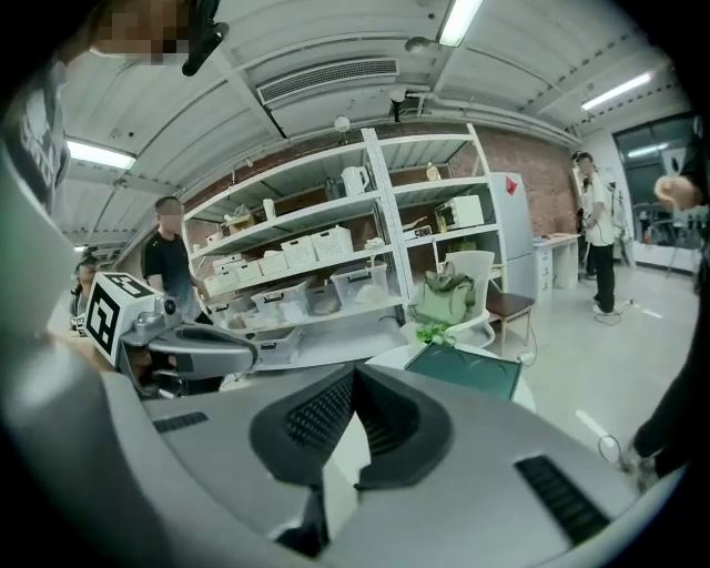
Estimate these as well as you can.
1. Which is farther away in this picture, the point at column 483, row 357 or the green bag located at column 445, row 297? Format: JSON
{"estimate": "green bag located at column 445, row 297"}
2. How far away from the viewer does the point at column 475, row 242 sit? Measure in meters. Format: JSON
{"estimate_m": 1.50}
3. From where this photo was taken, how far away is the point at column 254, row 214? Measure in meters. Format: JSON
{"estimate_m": 1.33}
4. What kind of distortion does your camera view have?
Fisheye distortion with dark corners.
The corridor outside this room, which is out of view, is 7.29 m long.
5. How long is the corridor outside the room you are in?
The corridor is 7.29 m long.
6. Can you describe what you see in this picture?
I see a wide, round view of an indoor workspace with white shelves full of bins and containers, a chair with a green bag on it, several people standing around, and dark gripper jaws in the foreground.
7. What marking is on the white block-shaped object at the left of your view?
It has bold black square patterns on white, like fiducial markers.
